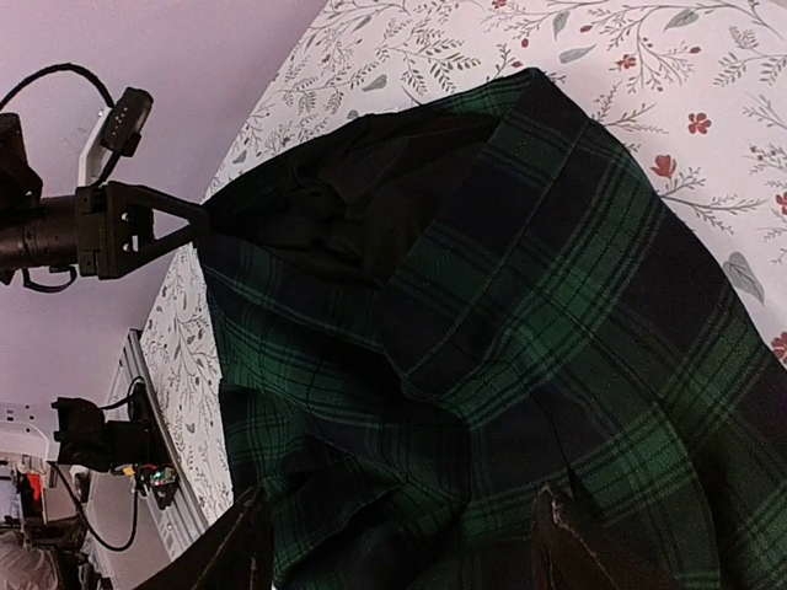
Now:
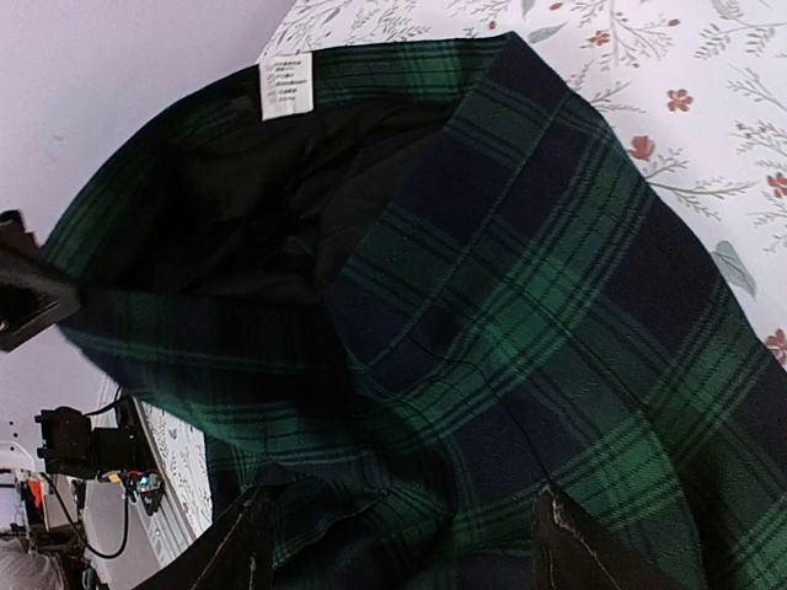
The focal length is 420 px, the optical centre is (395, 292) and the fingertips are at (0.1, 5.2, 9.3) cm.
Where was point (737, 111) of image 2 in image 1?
[750, 135]
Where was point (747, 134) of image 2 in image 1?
[759, 156]
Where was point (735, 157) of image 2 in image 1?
[748, 177]
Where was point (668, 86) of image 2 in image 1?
[689, 110]
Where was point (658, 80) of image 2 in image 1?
[680, 104]
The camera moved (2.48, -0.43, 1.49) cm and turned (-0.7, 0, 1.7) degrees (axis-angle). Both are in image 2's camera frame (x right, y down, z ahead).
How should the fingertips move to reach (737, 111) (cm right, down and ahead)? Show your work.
In image 1: (750, 135)
Lens distortion: too large to triangulate
Estimated depth ≈ 16.0 cm
Right of the camera ≈ 18.5 cm
Down from the camera ≈ -9.8 cm
Offset = (right, down, depth) - fingertips = (18.5, -9.8, 16.0) - (0.1, 5.2, 9.3) = (18.4, -15.0, 6.7) cm
Would the fingertips close on that exact spot? no
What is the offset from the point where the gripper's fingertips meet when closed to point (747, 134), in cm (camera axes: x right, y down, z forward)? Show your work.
In image 1: (759, 156)
Lens distortion: too large to triangulate
Estimated depth ≈ 15.7 cm
Right of the camera ≈ 18.6 cm
Down from the camera ≈ -8.4 cm
Offset = (right, down, depth) - fingertips = (18.6, -8.4, 15.7) - (0.1, 5.2, 9.3) = (18.5, -13.6, 6.4) cm
Would the fingertips close on that exact spot? no
